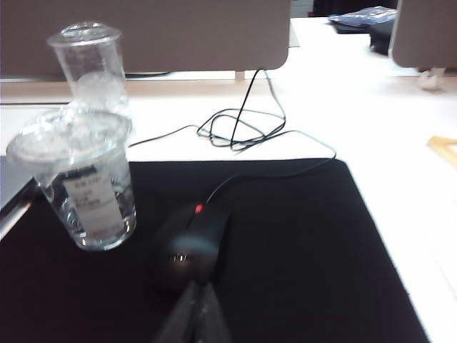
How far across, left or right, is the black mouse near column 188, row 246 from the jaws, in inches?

1.2 in to the left or so.

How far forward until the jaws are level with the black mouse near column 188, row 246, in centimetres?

12.8 cm ahead.

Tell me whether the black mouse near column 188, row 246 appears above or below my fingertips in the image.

In the image, the black mouse near column 188, row 246 is above the fingertips.

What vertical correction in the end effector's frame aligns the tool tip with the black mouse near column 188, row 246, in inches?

Go 4.2 in down.

